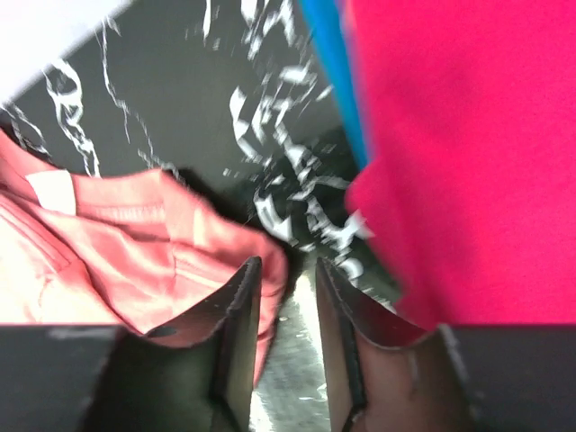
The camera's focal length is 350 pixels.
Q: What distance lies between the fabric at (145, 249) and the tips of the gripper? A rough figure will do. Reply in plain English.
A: Straight-line range from the fingertips to the fabric at (145, 249): 10 cm.
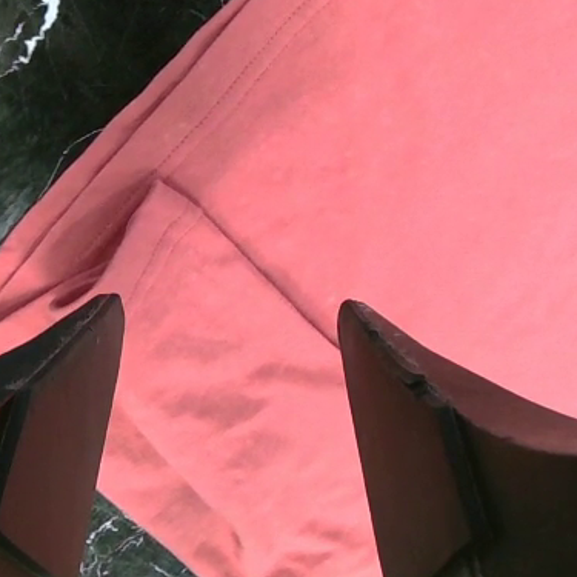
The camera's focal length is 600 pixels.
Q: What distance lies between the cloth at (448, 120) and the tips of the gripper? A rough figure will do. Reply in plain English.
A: Straight-line range from the fingertips to the cloth at (448, 120): 14 cm.
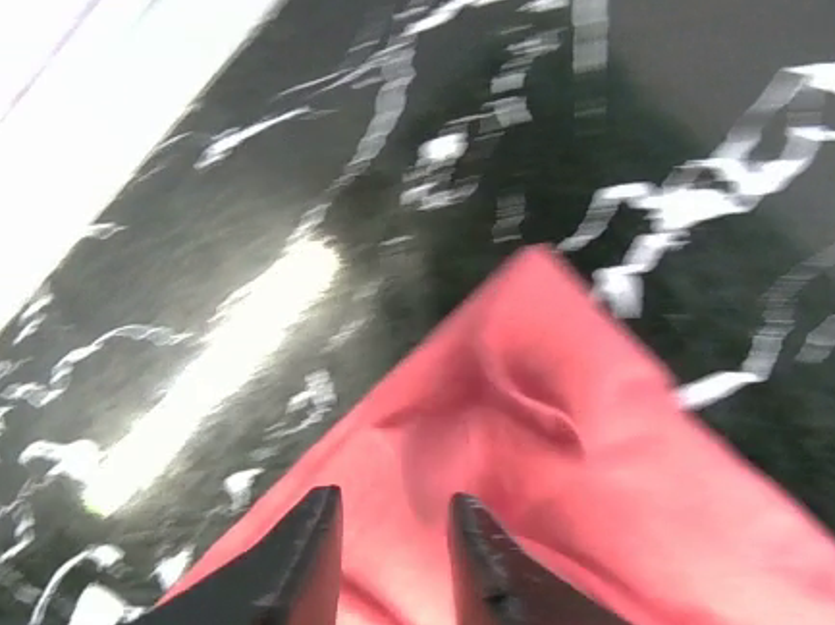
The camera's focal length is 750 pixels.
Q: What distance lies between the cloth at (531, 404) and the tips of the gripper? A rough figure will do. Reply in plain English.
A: Straight-line range from the fingertips to the cloth at (531, 404): 6 cm.
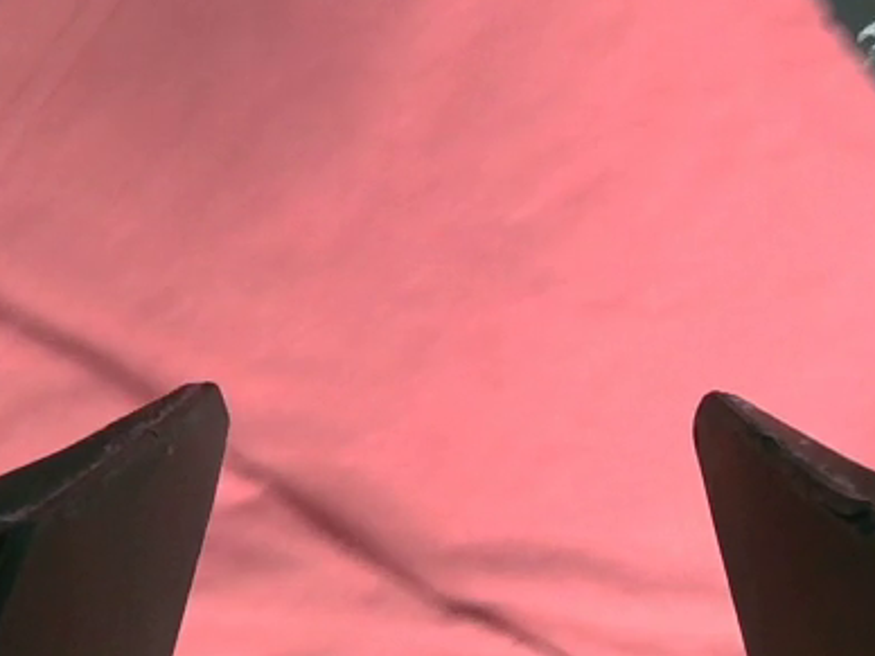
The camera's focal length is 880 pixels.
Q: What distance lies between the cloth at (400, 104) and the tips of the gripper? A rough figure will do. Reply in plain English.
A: Straight-line range from the fingertips to the cloth at (400, 104): 12 cm.
